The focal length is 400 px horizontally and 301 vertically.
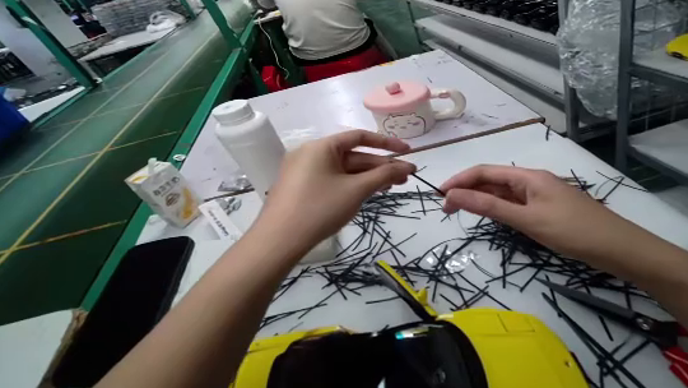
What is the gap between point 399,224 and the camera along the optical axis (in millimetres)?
471

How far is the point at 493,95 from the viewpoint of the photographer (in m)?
0.657

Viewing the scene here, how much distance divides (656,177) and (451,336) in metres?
0.928

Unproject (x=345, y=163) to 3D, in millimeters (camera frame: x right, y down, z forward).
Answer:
(1, -28, 281)

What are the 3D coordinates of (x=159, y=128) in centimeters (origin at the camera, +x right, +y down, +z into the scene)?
(-46.9, -21.5, 101.2)

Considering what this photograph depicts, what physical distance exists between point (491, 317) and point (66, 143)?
1176 millimetres

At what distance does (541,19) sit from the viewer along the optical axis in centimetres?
122.3

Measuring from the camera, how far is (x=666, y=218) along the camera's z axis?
3.405 feet

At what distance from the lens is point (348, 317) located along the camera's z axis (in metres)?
0.405

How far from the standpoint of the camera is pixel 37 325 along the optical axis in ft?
1.619

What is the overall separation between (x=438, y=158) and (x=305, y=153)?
13.15 inches

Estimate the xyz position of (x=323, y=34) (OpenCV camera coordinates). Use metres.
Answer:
(-0.090, -0.874, 1.542)

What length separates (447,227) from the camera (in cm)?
44.8

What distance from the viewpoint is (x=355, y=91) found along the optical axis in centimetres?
83.9

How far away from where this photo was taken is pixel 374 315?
39.7 centimetres
